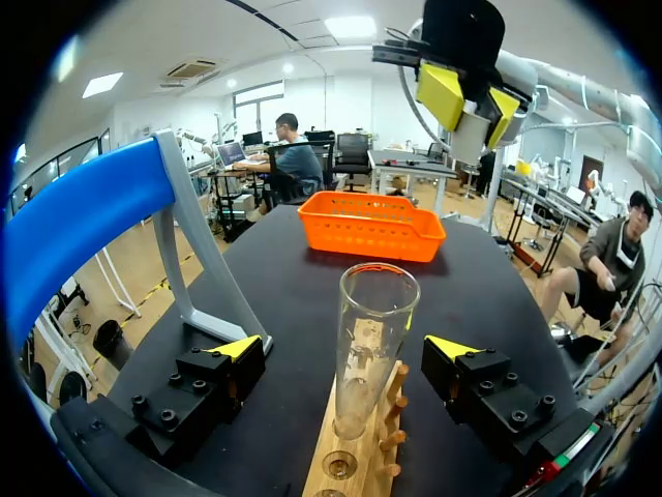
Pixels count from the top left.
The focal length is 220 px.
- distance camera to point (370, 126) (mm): 4282
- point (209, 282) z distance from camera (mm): 370
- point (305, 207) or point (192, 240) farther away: point (305, 207)
